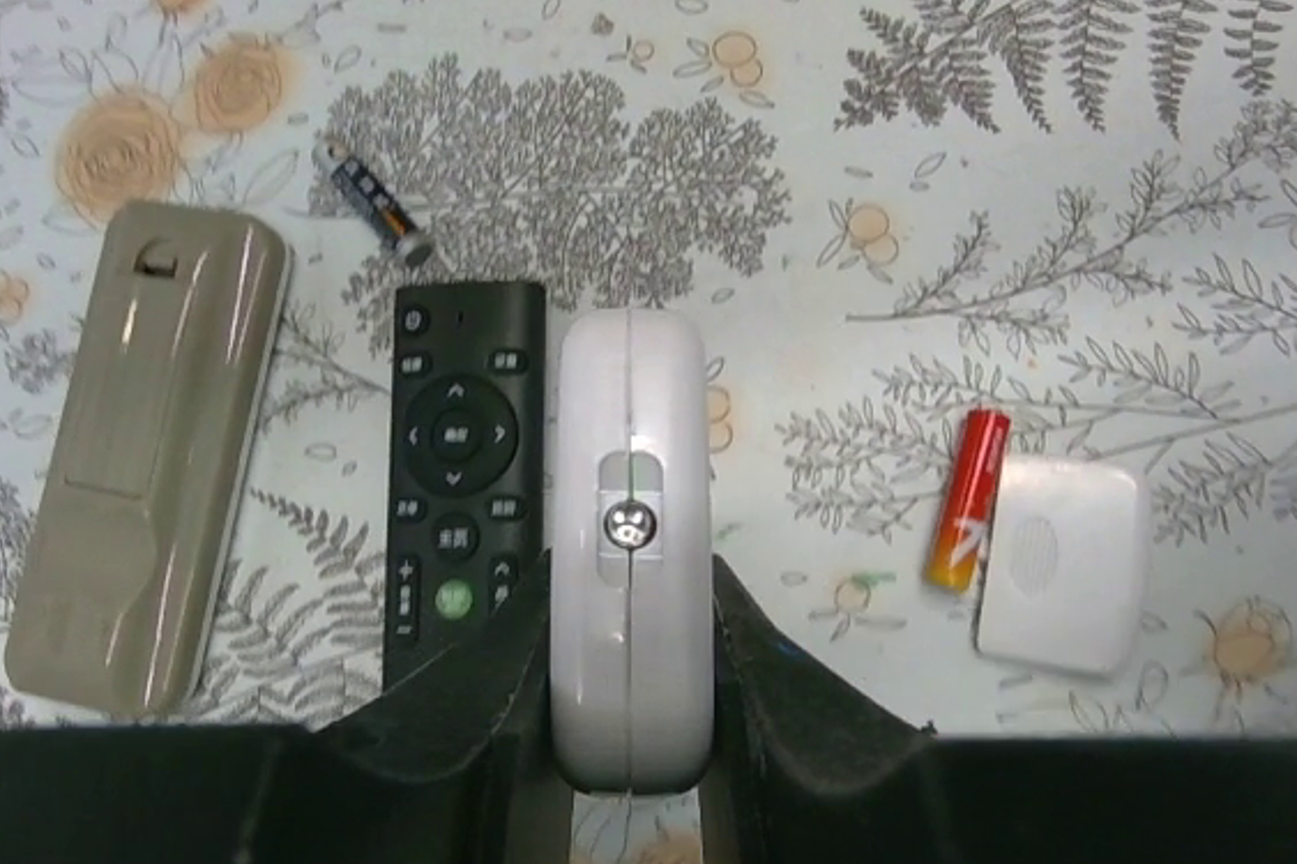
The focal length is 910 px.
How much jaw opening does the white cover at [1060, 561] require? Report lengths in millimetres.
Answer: 36 mm
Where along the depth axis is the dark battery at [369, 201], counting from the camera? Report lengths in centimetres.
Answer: 23.8 cm
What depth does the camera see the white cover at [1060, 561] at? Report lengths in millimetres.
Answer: 212 mm
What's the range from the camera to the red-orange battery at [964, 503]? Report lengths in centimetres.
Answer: 21.0 cm
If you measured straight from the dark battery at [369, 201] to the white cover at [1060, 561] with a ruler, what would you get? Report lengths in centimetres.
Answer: 19.6 cm
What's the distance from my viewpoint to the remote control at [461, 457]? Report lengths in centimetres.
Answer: 22.0 cm
